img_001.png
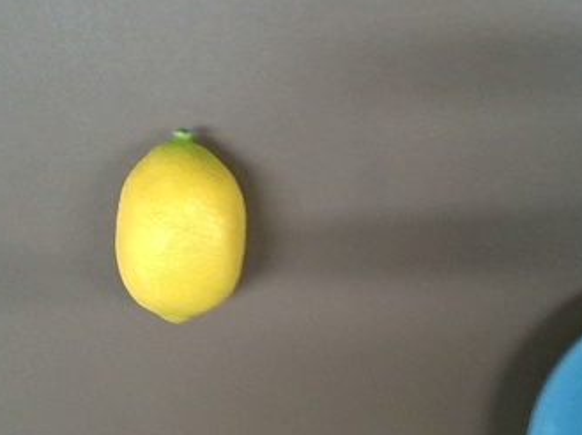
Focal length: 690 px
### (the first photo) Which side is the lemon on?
left

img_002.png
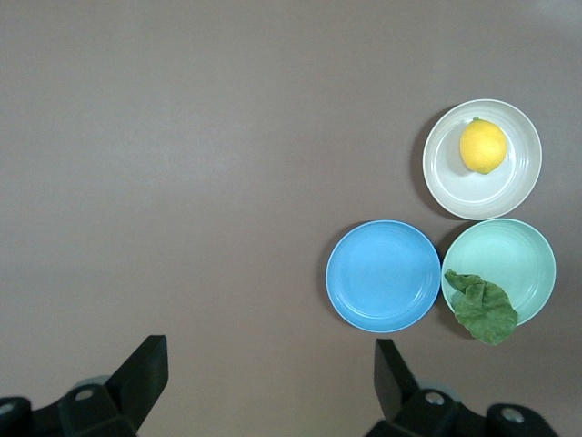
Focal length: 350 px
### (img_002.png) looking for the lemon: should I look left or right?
right

